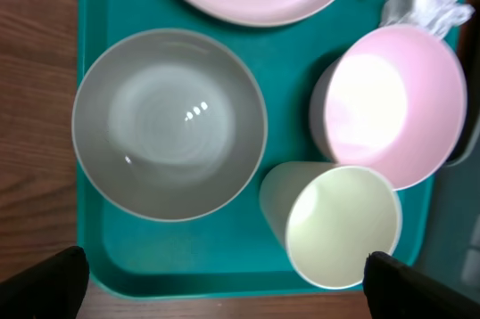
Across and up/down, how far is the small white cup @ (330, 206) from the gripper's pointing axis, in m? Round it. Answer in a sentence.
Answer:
In the gripper frame, pointing the fingers straight at the small white cup @ (330, 206) calls for a shift of 0.08 metres right and 0.06 metres down.
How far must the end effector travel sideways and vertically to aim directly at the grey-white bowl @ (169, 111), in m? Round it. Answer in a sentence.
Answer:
Lining the jaws up with the grey-white bowl @ (169, 111) requires a translation of 0.04 metres left and 0.01 metres up.
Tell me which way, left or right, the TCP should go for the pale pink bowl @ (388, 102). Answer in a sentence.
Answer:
To line up with the pale pink bowl @ (388, 102), the gripper must shift right.
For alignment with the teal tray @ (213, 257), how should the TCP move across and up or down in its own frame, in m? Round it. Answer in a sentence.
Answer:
The in-plane displacement from the gripper axis to the teal tray @ (213, 257) amounts to 0.01 metres left and 0.11 metres down.
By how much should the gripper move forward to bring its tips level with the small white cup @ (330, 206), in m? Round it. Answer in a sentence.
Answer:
The fingertips would draw level with the small white cup @ (330, 206) after a forward move of 0.12 metres.
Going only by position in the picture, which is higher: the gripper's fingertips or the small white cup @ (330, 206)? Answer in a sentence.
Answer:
In the picture, the small white cup @ (330, 206) appears higher than the gripper's fingertips.
